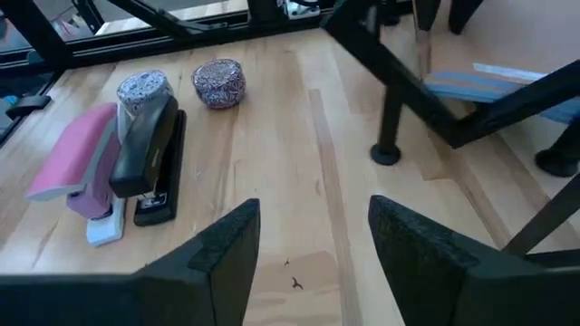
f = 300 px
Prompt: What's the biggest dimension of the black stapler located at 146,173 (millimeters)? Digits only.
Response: 119

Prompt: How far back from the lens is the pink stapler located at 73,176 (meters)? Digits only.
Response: 0.224

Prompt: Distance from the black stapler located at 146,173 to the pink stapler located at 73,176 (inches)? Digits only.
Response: 2.0

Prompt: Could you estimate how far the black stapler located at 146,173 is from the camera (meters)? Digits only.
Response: 0.240

